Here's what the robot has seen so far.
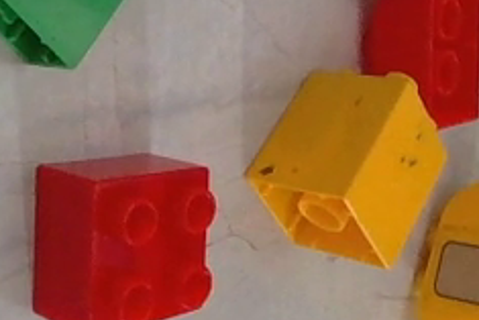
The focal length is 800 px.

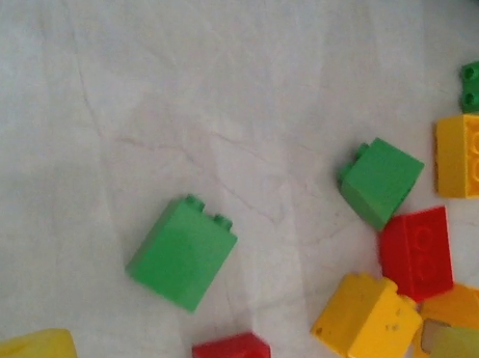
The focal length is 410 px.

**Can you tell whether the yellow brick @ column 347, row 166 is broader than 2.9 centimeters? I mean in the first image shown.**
yep

